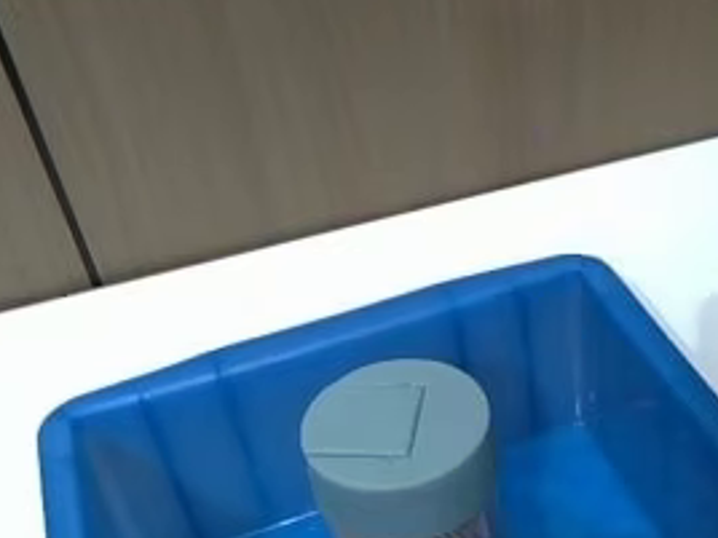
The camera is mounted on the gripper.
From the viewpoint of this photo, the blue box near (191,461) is 33.7 cm away.
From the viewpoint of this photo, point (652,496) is 32.2 cm away.
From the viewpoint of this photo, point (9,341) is 48.6 cm away.
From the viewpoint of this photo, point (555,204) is 51.2 cm away.
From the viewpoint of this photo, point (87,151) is 48.0 cm away.
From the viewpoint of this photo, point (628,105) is 52.5 cm away.
